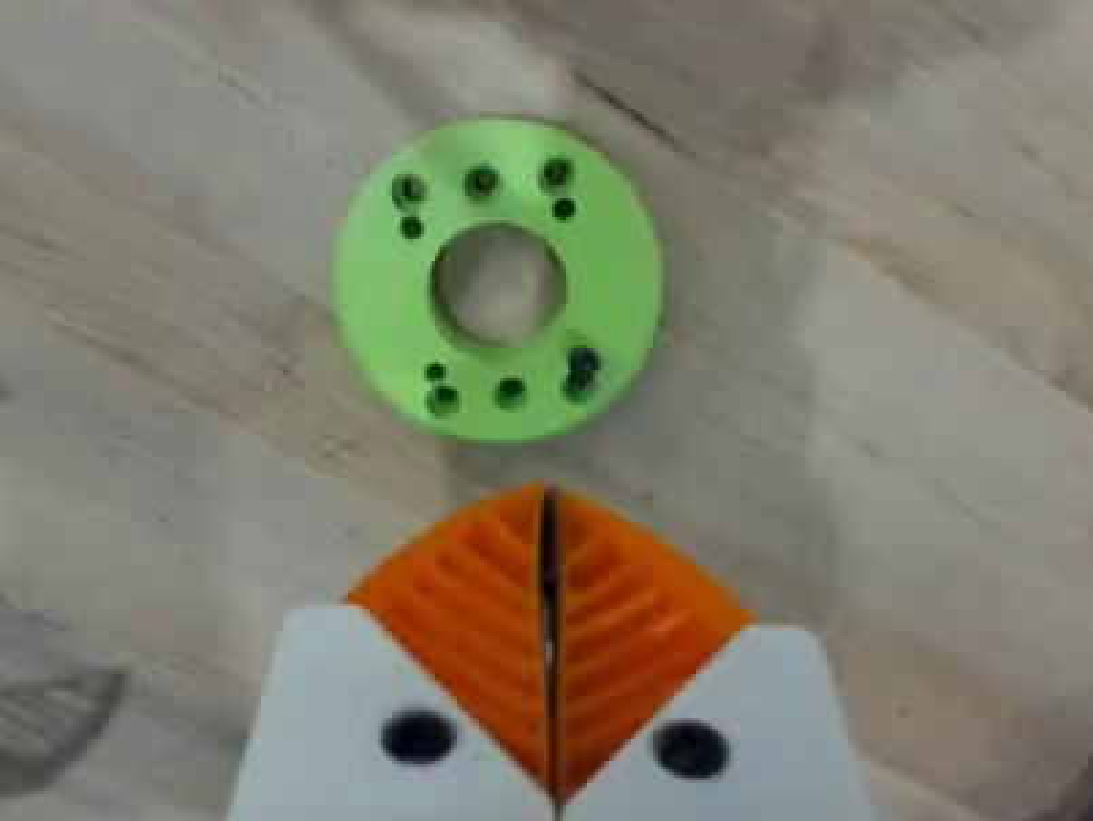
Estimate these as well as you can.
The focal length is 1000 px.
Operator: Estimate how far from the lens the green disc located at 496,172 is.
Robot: That's 259 millimeters.
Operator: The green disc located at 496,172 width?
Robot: I'd put it at 88 millimeters.
